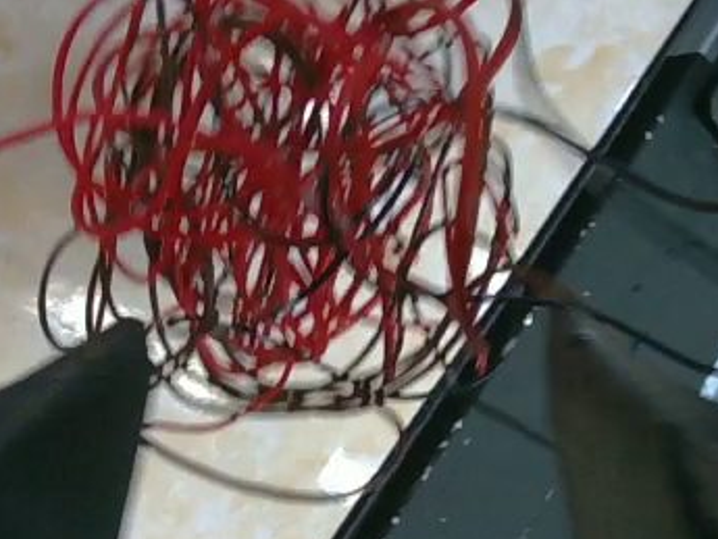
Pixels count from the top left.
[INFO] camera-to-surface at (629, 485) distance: 10.6 centimeters
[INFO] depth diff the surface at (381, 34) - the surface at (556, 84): -5.2 centimeters
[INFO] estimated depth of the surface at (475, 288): 33.7 centimeters
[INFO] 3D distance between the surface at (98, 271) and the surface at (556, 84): 19.9 centimeters
